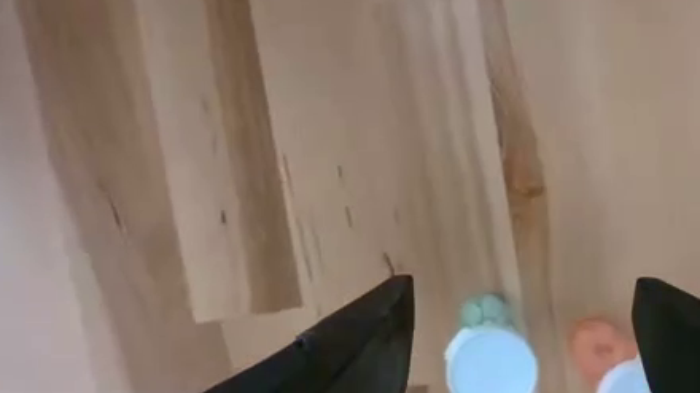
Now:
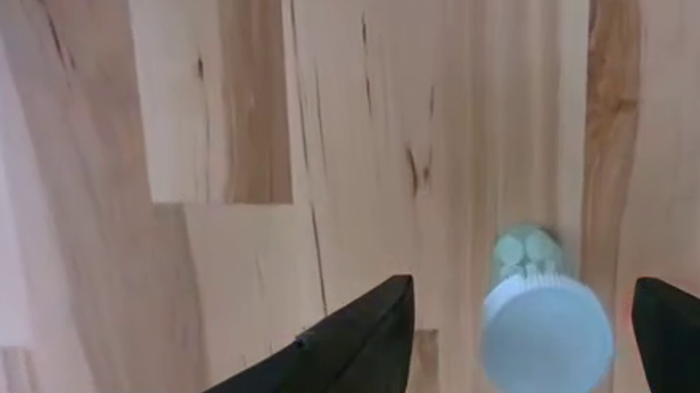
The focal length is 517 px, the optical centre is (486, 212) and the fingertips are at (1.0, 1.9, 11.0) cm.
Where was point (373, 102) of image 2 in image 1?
[353, 222]
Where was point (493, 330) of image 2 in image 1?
[456, 367]
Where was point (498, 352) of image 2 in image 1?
[467, 383]
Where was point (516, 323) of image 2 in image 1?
[475, 361]
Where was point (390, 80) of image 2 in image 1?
[363, 203]
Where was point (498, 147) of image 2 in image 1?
[449, 237]
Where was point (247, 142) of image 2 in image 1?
[263, 266]
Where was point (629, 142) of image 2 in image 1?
[543, 219]
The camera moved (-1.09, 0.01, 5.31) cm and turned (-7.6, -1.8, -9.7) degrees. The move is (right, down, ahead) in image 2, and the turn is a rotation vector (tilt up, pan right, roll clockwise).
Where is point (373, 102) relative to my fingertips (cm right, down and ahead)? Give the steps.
Match in image 1: (353, 222)
Lens distortion: small
Without the rotation = (353, 222) rotated by (7.6, 1.8, 9.7) degrees = (375, 132)
Parallax in y = 132 - 102 = 30 px
Pixels from centre = 132 - 212 = -80 px
Depth = (focal length * move down - pixels from centre * move ahead) / parallax = (517 * 0.01 - (-80) * 5.31) / 30 = (5.17 - (-424.8)) / 30 = 429.97 / 30 = 14.3 cm
Right of the camera = (x - centre x) * depth / focal length = (373 - 486) * 14.3 / 517 = -3.1 cm
Down from the camera = (y - centre y) * depth / focal length = (102 - 212) * 14.3 / 517 = -3.0 cm
From the fingertips = (right, down, depth) - fingertips = (-3.1, -3.0, 14.3) - (1.0, 1.9, 11.0) = (-4.1, -4.9, 3.3) cm
Between the fingers? no
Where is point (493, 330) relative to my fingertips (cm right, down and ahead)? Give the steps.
Match in image 1: (456, 367)
Lens distortion: small
Without the rotation = (456, 367) rotated by (7.6, 1.8, 9.7) degrees = (454, 289)
Parallax in y = 289 - 330 = -41 px
Pixels from centre = 289 - 212 = 77 px
Depth = (focal length * move down - pixels from centre * move ahead) / parallax = (517 * 0.01 - 77 * 5.31) / (-41) = (5.17 - 408.87) / (-41) = -403.7 / (-41) = 9.8 cm
Right of the camera = (x - centre x) * depth / focal length = (493 - 486) * 9.8 / 517 = 0.1 cm
Down from the camera = (y - centre y) * depth / focal length = (330 - 212) * 9.8 / 517 = 2.2 cm
From the fingertips = (right, down, depth) - fingertips = (0.1, 2.2, 9.8) - (1.0, 1.9, 11.0) = (-0.9, 0.3, -1.2) cm
Between the fingers? yes
